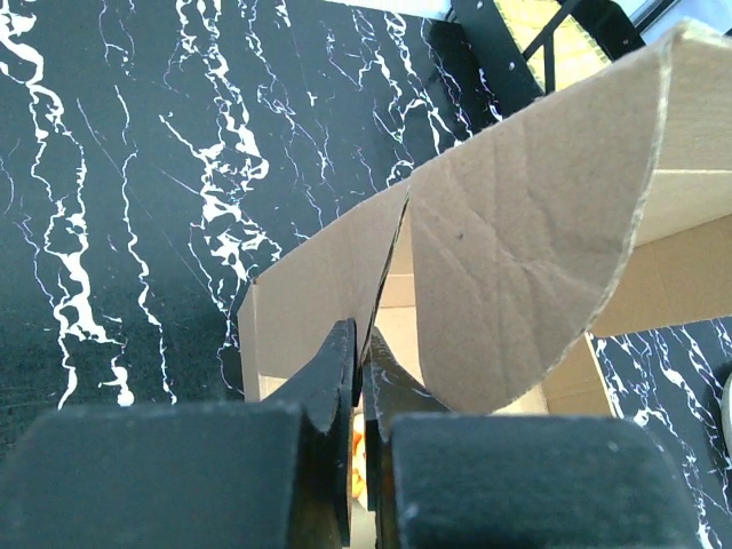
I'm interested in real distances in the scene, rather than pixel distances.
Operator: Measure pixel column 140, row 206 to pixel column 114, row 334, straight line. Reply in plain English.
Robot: About 93 millimetres apart.
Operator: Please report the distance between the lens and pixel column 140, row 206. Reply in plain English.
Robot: About 312 millimetres.
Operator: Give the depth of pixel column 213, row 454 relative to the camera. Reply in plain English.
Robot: Close to 32 millimetres.
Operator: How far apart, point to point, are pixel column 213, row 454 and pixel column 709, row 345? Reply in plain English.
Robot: The distance is about 634 millimetres.
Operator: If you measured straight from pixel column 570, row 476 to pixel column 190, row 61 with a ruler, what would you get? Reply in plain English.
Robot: ~427 millimetres
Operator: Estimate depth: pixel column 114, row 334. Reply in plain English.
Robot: Pixel column 114, row 334 sits about 278 millimetres away.
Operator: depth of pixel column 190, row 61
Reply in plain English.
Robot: Maybe 372 millimetres.
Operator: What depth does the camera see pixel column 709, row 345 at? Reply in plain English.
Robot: It's about 513 millimetres away.
